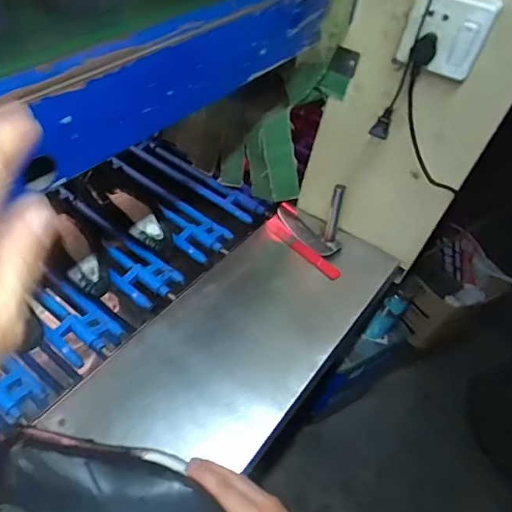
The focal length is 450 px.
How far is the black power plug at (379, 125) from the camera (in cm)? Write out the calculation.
Opposite edges: (389, 106), (377, 139)
True size ≈ 4.6 cm
Apparent size = sqrt((389 - 377)^2 + (139 - 106)^2) = 35 px
Depth = focal length * true size / apparent size = 450 * 4.6 / 35 = 59.1 cm
